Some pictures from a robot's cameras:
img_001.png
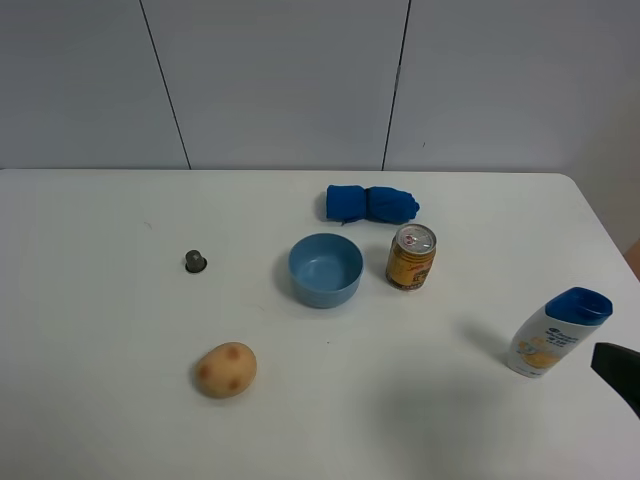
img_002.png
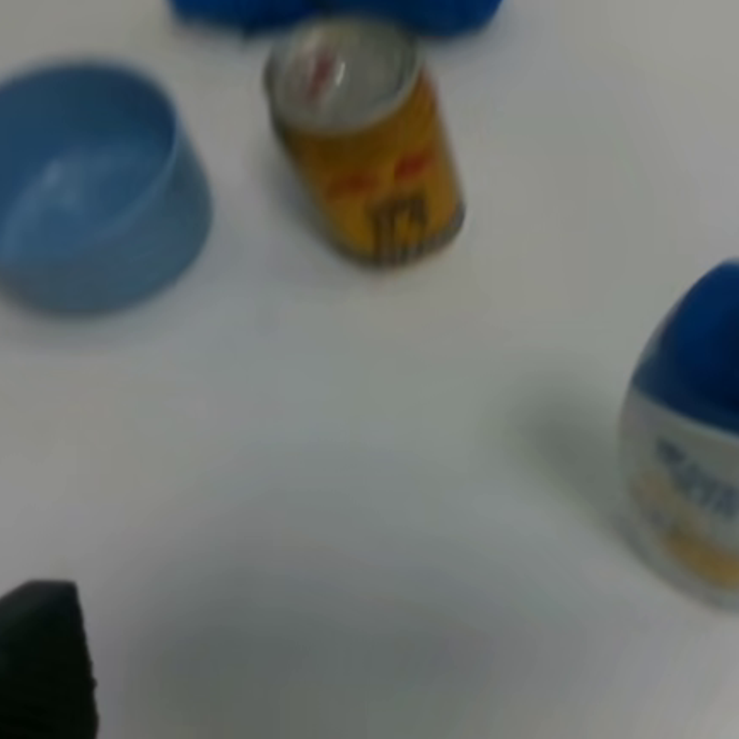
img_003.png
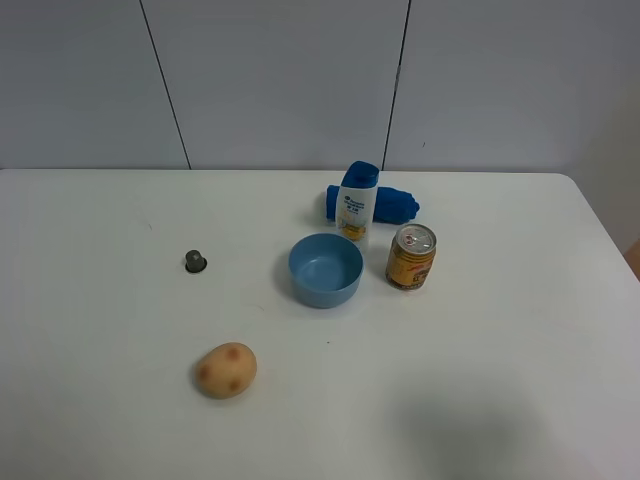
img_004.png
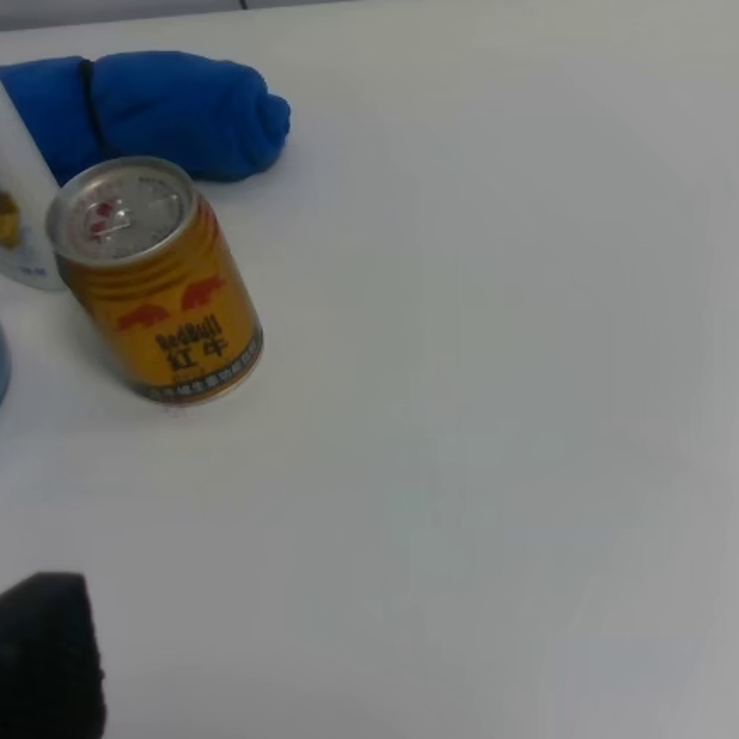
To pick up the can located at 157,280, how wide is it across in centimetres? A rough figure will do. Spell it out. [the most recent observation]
Six centimetres.
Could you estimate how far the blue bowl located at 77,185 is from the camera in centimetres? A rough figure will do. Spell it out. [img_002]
Forty-nine centimetres.
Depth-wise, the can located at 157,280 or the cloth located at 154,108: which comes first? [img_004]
The can.
